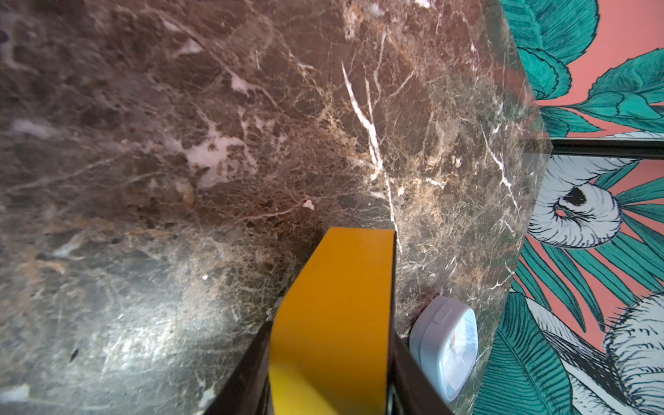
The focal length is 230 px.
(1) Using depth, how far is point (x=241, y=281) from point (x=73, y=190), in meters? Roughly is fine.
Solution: 0.08
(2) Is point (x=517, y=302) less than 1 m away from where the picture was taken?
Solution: Yes
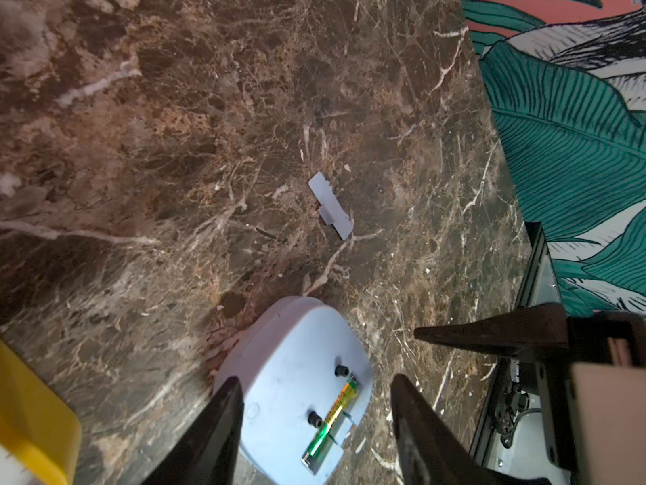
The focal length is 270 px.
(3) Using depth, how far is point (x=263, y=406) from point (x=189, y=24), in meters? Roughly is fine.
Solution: 0.21
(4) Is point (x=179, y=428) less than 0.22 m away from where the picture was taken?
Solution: Yes
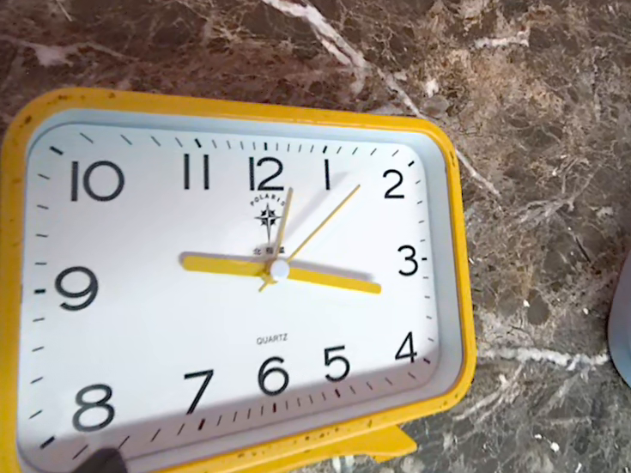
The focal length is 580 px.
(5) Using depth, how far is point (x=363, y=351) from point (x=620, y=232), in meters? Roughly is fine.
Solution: 0.21
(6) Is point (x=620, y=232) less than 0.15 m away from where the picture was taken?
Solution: No
